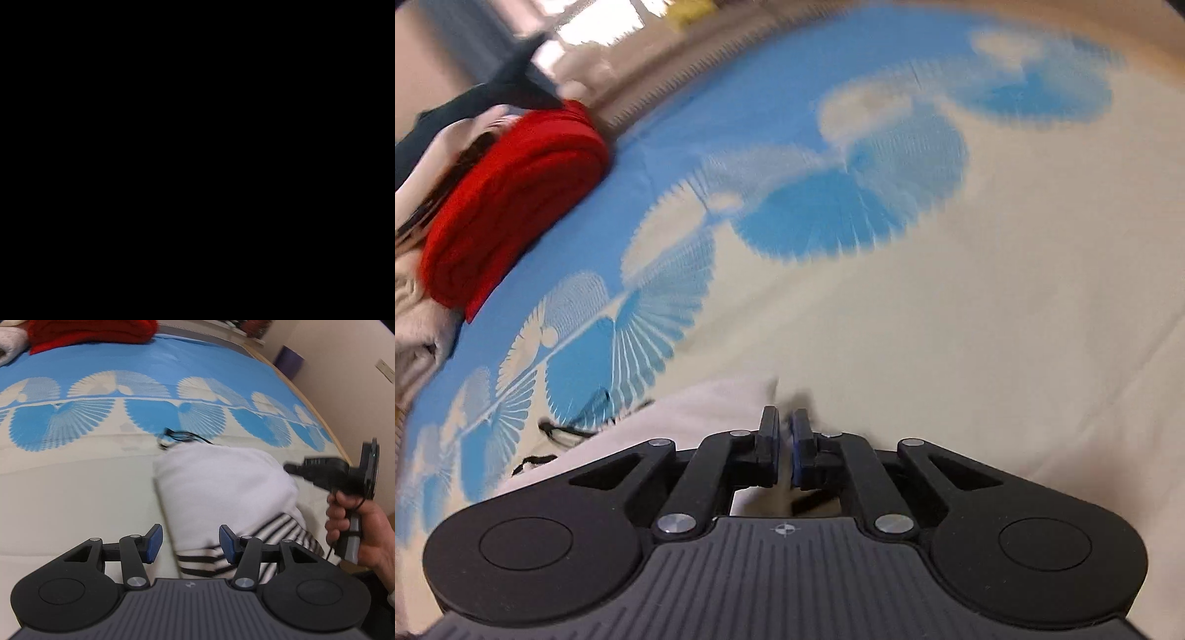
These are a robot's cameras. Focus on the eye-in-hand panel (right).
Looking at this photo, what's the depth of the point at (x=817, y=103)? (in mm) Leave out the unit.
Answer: 460
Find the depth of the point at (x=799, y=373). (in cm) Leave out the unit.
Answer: 24.7
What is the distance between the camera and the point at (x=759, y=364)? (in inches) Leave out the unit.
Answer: 10.4
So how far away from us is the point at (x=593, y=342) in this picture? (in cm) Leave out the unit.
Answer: 38.6
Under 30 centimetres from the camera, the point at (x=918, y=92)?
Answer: Nope.
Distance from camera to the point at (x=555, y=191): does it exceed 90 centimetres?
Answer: Nope.
